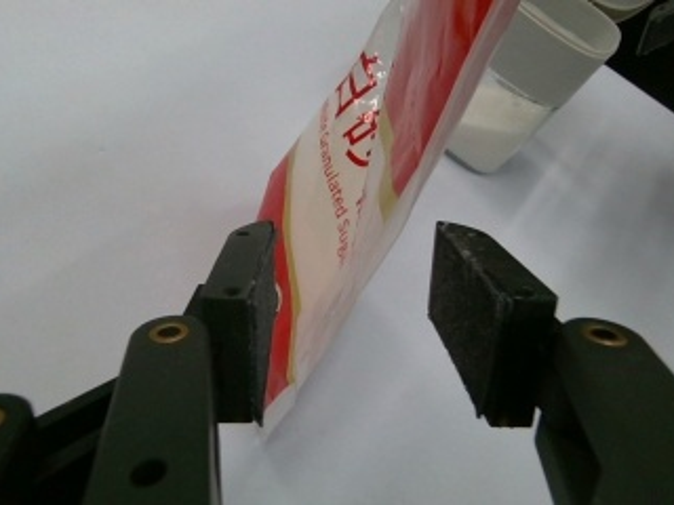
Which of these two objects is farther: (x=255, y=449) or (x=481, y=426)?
(x=481, y=426)

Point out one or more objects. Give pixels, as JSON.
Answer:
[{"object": "sugar pouch", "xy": [359, 198]}]

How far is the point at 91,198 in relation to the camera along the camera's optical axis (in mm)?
214

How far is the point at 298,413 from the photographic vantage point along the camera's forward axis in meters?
0.20

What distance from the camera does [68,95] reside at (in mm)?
242

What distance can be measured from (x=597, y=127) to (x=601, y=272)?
183 mm

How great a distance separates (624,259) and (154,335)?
1.192ft

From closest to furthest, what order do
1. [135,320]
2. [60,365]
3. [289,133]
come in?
[60,365] < [135,320] < [289,133]

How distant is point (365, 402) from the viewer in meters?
0.21

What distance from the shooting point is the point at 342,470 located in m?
0.19

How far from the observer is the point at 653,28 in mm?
282

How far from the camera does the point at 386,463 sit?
0.655 ft

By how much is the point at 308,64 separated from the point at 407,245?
6.42 inches

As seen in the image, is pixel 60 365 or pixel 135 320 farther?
pixel 135 320

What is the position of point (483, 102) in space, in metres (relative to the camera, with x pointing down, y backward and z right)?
(-0.095, -0.295, 0.092)

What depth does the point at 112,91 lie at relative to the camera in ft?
0.84

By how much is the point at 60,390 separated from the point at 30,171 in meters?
0.11

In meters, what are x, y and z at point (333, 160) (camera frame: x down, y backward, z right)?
(-0.033, -0.164, -0.001)
